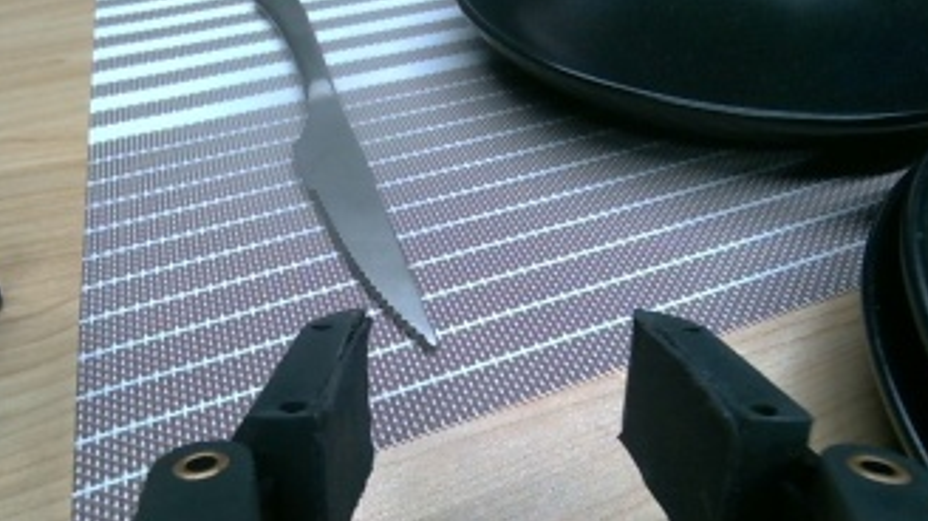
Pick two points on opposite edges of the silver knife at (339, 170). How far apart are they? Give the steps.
True span ≈ 2.1 cm
Opposite edges: (306, 184), (366, 159)
Span in the image = √((366 − 306)² + (184 − 159)²) = 65 px
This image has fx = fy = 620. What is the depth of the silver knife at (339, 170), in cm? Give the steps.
Distance = focal length × true span ÷ span in the image = 620 × 2.1 ÷ 65 = 20.0 cm
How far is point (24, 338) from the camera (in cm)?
15.5
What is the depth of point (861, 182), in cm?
18.9
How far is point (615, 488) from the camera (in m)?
0.13
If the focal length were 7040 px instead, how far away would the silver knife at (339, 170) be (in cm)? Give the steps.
Distance = focal length × true span ÷ span in the image = 7040 × 2.1 ÷ 65 = 227.4 cm
